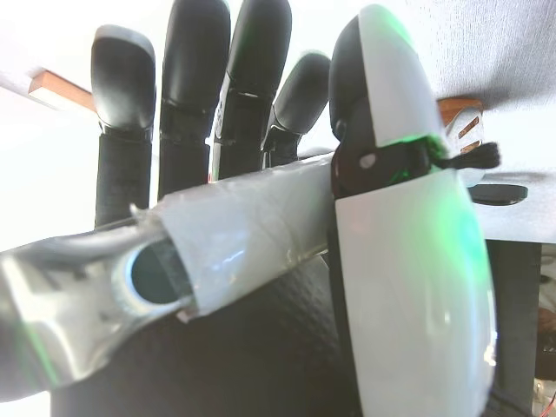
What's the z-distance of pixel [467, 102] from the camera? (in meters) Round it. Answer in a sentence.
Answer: The distance from the camera to pixel [467, 102] is 0.17 m.
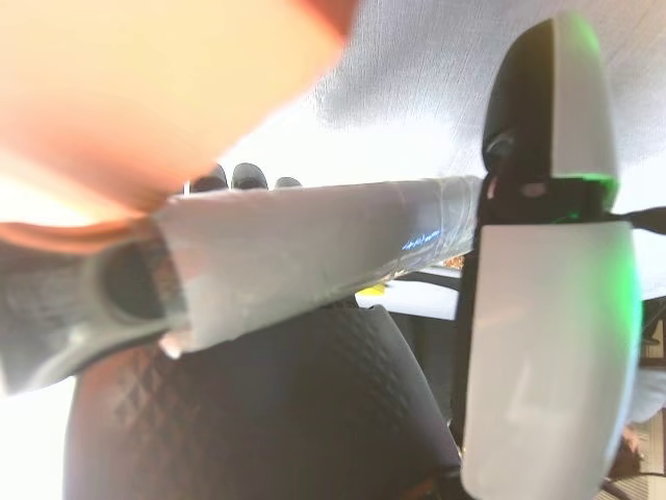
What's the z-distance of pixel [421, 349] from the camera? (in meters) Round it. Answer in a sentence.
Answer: The distance from the camera to pixel [421, 349] is 1.20 m.
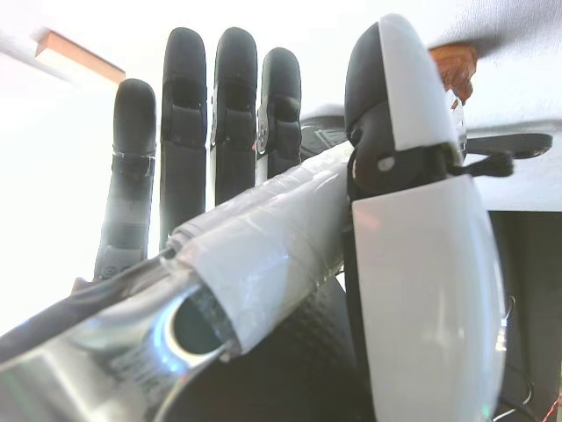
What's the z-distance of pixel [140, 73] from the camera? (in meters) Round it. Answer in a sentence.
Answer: The distance from the camera to pixel [140, 73] is 0.24 m.
